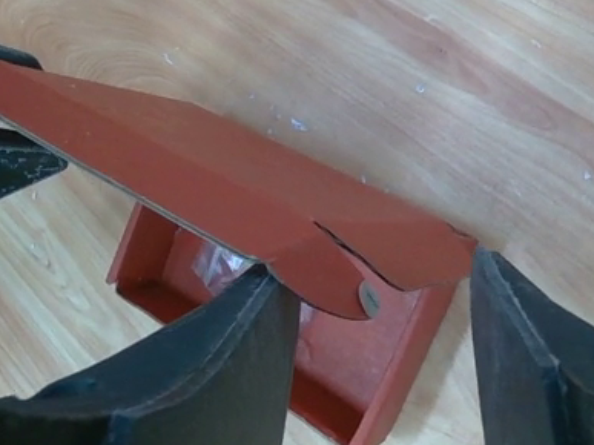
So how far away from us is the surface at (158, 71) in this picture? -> about 0.309 metres
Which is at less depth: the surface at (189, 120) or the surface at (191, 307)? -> the surface at (189, 120)
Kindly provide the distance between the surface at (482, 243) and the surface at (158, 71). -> about 0.171 metres
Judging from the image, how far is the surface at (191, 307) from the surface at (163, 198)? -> about 0.148 metres
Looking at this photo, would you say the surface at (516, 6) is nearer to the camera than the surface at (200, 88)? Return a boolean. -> true
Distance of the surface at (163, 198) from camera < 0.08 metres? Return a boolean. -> false
